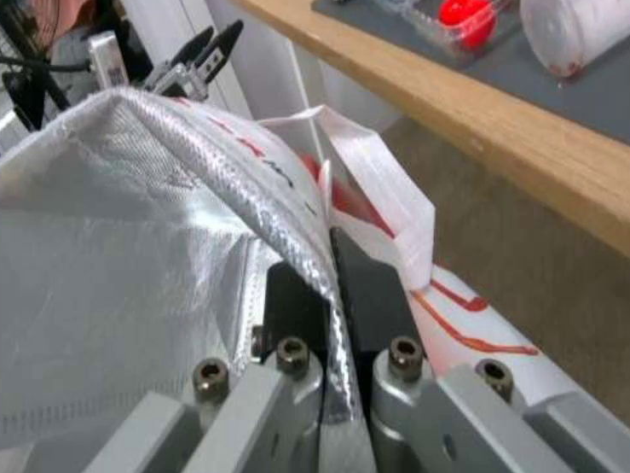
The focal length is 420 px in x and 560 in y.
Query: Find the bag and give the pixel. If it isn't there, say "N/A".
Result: (135, 252)
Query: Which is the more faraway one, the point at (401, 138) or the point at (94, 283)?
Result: the point at (401, 138)
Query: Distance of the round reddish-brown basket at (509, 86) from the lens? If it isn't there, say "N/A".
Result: N/A
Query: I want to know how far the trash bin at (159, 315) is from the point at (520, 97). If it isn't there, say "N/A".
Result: N/A
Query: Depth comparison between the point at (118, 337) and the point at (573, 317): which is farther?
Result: the point at (573, 317)
